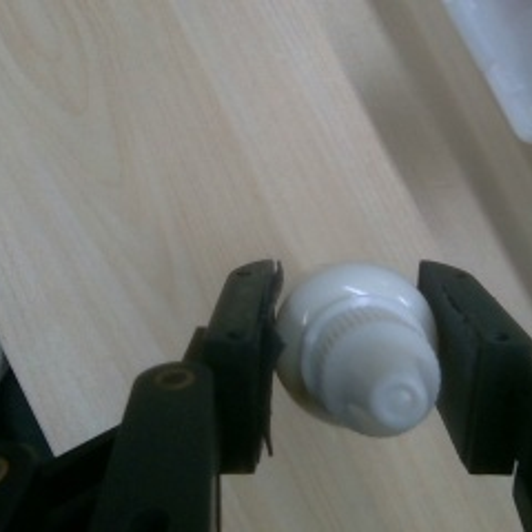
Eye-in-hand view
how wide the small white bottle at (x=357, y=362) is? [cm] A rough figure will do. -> 3
